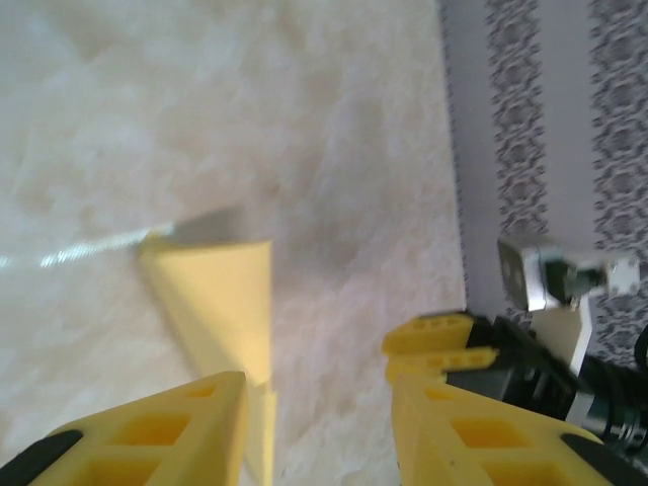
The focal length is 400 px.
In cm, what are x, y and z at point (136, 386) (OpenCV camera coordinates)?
(-9.9, 7.6, 21.5)

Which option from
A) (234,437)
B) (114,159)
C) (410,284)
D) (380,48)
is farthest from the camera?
(410,284)

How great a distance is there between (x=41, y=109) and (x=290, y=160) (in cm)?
17.0

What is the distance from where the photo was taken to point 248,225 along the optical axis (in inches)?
10.98

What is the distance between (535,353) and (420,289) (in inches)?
11.38

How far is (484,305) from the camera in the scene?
713 mm

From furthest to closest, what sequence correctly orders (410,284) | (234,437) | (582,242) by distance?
(582,242), (410,284), (234,437)

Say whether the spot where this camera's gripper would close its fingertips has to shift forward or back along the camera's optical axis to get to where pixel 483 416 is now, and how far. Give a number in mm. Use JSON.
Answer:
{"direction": "back", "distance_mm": 24}

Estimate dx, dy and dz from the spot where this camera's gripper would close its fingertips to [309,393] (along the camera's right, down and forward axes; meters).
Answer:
(-0.008, 0.088, 0.238)

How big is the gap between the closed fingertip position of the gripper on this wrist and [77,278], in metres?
0.155

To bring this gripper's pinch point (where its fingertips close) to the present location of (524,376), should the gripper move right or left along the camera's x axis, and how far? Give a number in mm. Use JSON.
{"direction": "right", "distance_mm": 107}

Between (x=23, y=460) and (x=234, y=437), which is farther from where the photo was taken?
(x=234, y=437)

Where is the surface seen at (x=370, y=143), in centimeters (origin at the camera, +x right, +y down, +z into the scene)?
(5.4, -10.6, 40.9)

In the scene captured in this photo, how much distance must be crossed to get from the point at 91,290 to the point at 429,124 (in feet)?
1.512

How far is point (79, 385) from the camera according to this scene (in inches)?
7.61

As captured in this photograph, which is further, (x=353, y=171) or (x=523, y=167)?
(x=523, y=167)

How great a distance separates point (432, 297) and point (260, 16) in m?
0.394

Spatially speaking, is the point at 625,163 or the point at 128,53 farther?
the point at 625,163

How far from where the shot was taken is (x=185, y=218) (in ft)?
0.786

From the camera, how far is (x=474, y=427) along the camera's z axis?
0.071m

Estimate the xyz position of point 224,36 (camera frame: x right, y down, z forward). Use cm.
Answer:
(-6.2, -13.8, 26.1)

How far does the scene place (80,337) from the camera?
0.193 meters

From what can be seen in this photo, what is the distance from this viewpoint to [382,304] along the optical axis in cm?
42.8

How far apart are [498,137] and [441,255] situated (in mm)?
237

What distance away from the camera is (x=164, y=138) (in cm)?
22.8

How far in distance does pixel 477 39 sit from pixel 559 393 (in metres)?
0.595

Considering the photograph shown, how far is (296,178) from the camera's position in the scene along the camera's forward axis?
0.319 m
